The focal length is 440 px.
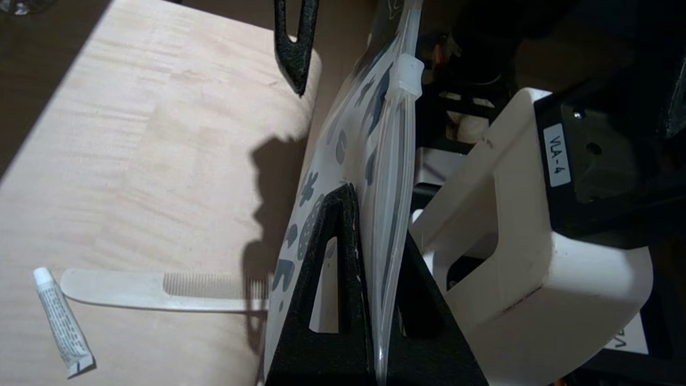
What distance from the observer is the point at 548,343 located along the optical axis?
29.3 centimetres

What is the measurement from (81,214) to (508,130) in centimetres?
30.0

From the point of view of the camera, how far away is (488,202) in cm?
33.9

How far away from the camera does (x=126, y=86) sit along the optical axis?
0.36m

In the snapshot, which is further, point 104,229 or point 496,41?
point 496,41

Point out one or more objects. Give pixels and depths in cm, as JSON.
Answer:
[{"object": "comb", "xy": [155, 292], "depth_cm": 28.1}, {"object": "tabletop", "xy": [108, 169], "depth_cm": 32.0}, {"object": "small tube", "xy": [63, 323], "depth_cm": 25.0}]

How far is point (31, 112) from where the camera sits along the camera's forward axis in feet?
1.07

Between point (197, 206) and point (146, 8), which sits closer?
point (197, 206)

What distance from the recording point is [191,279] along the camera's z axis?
294mm

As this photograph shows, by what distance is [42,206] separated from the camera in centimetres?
29.2

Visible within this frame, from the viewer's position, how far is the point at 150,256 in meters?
0.29

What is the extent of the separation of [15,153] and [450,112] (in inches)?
18.90

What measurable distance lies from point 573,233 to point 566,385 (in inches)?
10.38

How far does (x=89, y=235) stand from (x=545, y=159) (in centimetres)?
29.6

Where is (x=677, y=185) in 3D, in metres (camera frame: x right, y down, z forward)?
(0.142, -0.003, 0.192)

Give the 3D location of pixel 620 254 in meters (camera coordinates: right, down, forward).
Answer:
(0.142, 0.031, 0.226)

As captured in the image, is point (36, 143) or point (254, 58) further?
point (254, 58)

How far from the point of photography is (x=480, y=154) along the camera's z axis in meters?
0.34
